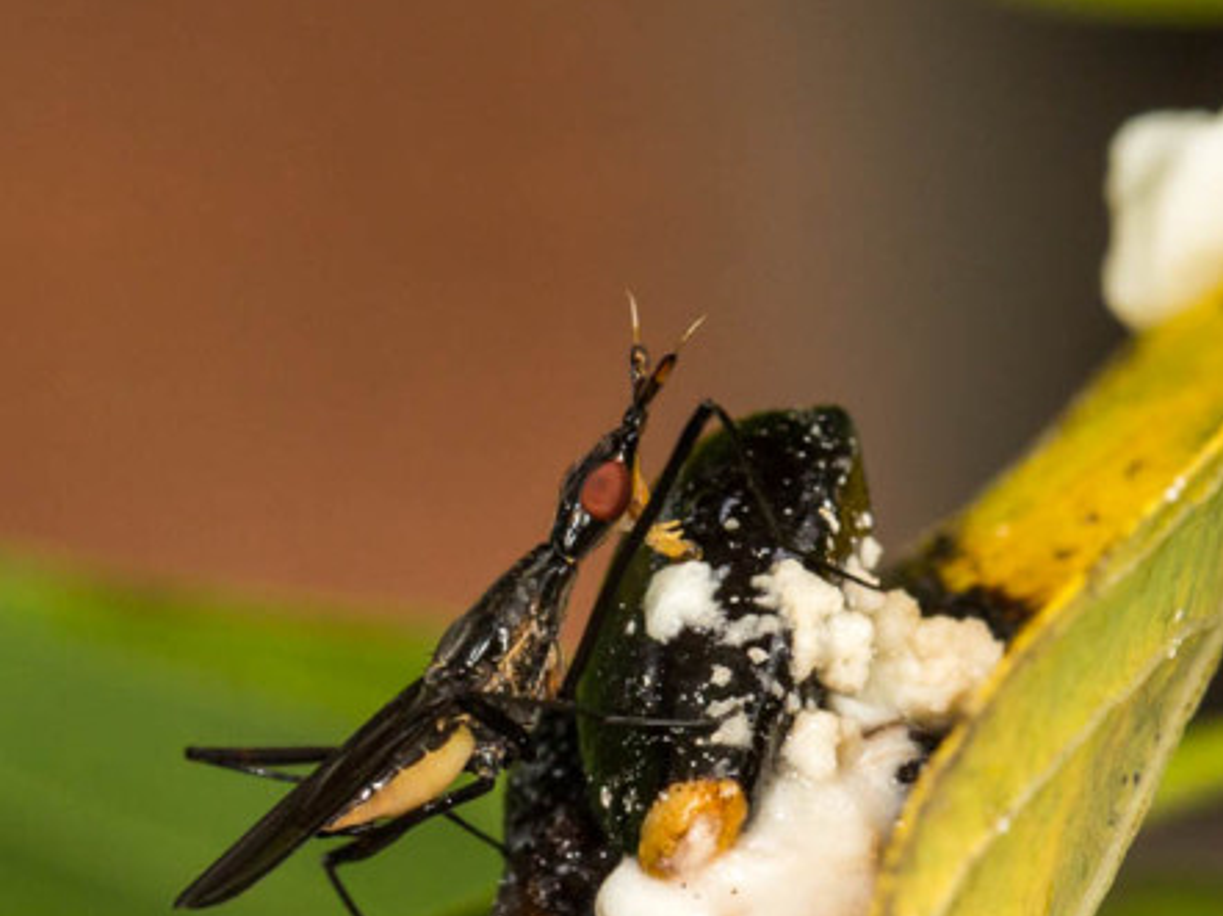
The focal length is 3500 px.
Could you estimate how far the fly located at [444, 701] is from the camera?
a: 4.6 cm
b: 9.3 cm
c: 6.5 cm
=> c
Estimate depth: pixel [1091, 604].
a: 30.0 cm
b: 8.7 cm
c: 16.1 cm
d: 4.7 cm
=> d
The fly located at [444, 701] is how far from pixel [665, 651]?
=> 1.4 cm
Is the distance from the camera to pixel [267, 770] smaller than the distance from the camera to pixel [859, 712]?
a: No
b: Yes
=> a
distance camera pixel [665, 651]
a: 5.2 cm
b: 3.0 cm
c: 8.9 cm
d: 1.8 cm
=> a
